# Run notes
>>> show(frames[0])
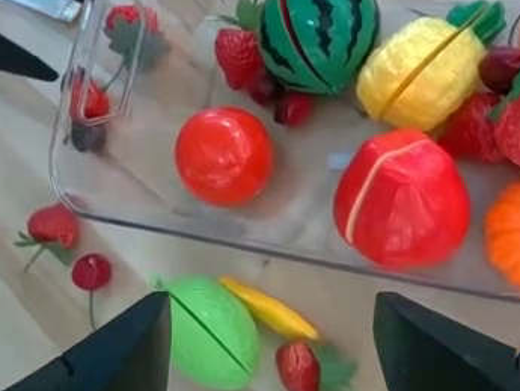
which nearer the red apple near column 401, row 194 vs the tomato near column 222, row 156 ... the red apple
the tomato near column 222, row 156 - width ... 5.4 cm
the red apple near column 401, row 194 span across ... 6.0 cm
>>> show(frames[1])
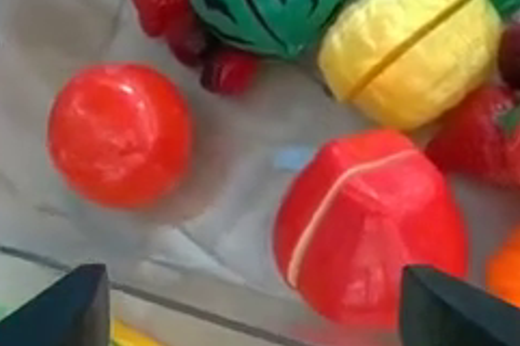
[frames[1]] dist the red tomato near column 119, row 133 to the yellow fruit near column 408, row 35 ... 10.3 cm
